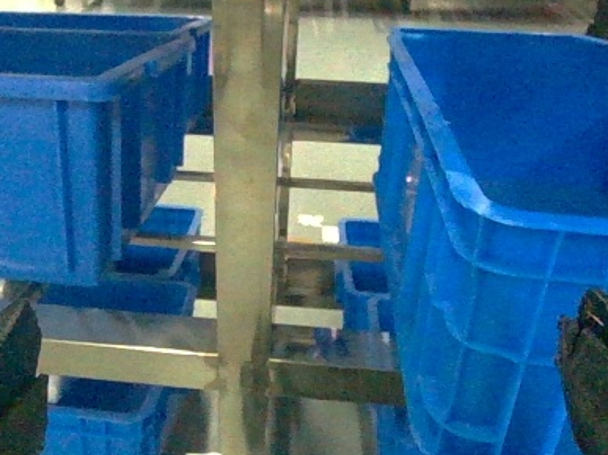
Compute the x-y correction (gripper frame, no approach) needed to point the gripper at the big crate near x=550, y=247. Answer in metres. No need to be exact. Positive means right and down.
0.12, 0.10
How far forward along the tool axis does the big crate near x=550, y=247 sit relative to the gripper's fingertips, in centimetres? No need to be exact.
15
